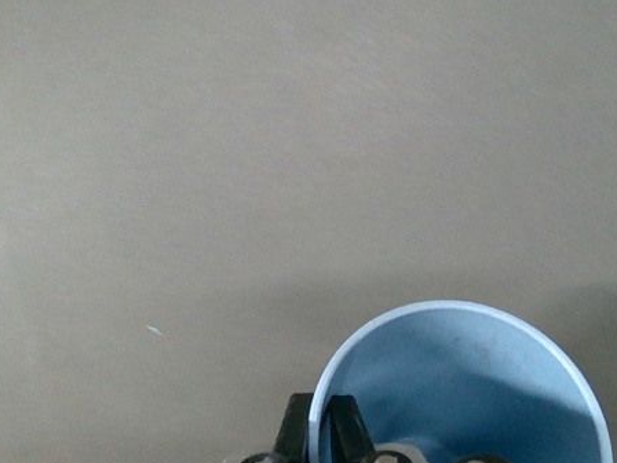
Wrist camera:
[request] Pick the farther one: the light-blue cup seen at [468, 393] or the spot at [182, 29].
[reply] the spot at [182, 29]
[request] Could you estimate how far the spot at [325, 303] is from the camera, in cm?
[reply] 28.9 centimetres
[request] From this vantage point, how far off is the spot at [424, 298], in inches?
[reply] 10.1 inches
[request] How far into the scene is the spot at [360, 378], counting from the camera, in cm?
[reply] 17.4 centimetres
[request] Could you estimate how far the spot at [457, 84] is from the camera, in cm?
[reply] 23.1 centimetres
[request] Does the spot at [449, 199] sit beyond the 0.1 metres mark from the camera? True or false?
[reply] true
